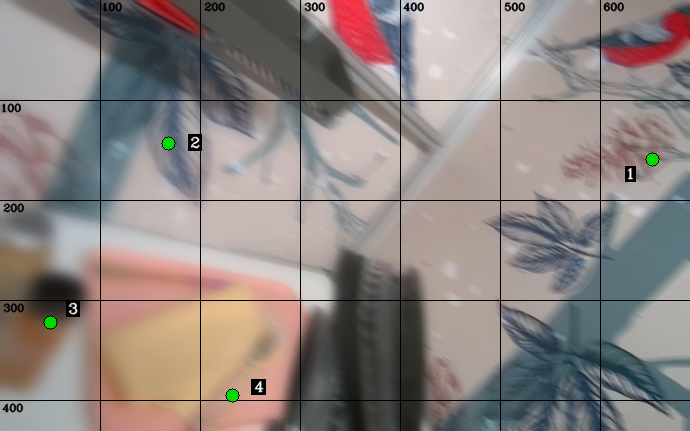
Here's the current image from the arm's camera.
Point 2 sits 24.6 in from the camera.
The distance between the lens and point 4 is 19.6 in.
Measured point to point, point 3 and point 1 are 33.8 in apart.
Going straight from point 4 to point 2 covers 15.0 in.
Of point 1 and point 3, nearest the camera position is point 3.
